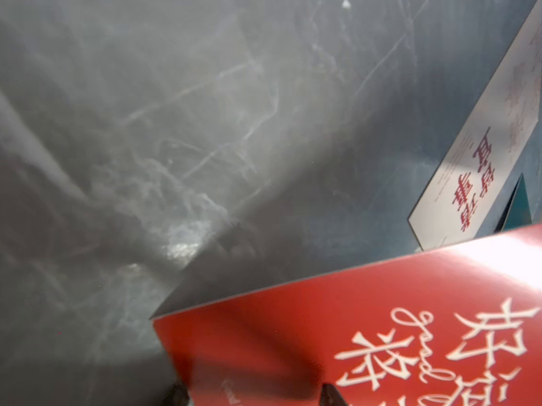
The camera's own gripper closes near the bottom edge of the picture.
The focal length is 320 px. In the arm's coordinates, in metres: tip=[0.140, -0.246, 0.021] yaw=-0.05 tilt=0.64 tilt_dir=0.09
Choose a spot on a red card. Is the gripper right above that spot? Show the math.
Red card: pixel (488, 332)
Spot straight below the gripper: (255, 401)
Offset right in the picture ≈ 0.060 m
Offset up in the picture ≈ 0.018 m
Picture right, in the arm's axes = (cos(yaw), sin(yaw)) = (cos(-0.05), sin(-0.05)) = (0.999, -0.050)
Picture up, in the arm's axes = (-sin(yaw), cos(yaw)) = (0.050, 0.999)
Move = offset right · picture right + offset up · picture up = 0.060 · (0.999, -0.050) + 0.018 · (0.050, 0.999) = (0.061, 0.015) m
Target = tip + move = (0.140, -0.246) + (0.061, 0.015) = (0.201, -0.231) m
Length of the move = √(0.061² + 0.015²) = 0.063 m
Lined up (within 0.02 m)? 0.063 ≥ 0.02, so no
